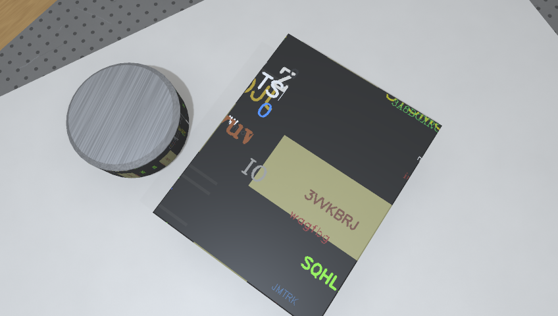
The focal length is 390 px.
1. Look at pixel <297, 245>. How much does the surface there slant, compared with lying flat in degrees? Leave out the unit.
0
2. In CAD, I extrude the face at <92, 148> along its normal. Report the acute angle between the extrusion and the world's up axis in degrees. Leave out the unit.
0
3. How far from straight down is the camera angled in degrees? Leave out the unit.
14
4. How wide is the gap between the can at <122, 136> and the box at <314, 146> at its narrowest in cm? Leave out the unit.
3
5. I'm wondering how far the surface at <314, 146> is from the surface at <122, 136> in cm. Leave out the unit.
14
